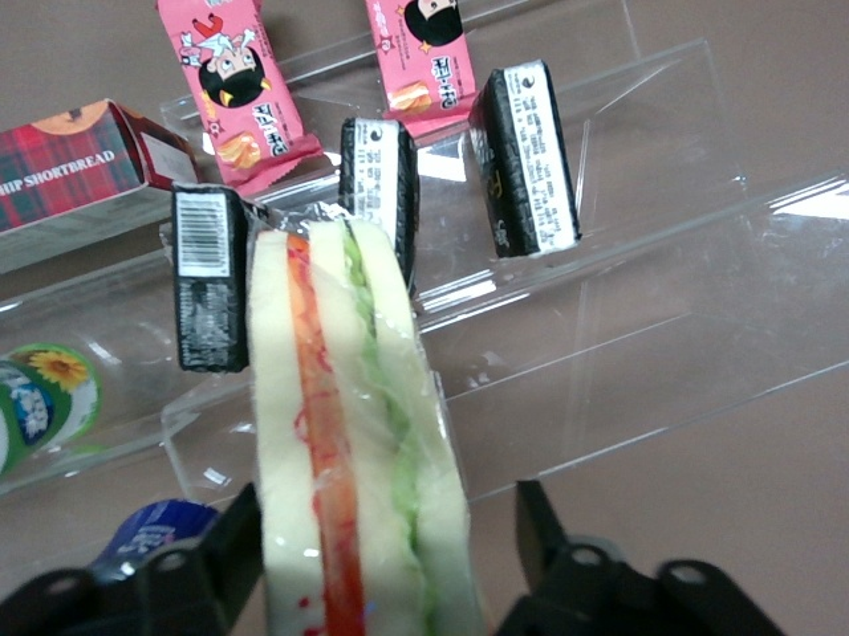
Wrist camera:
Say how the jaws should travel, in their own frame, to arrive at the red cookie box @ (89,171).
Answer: Left by 0.141 metres, then up by 0.109 metres, then forward by 0.083 metres.
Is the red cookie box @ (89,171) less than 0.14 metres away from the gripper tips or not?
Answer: Nope.
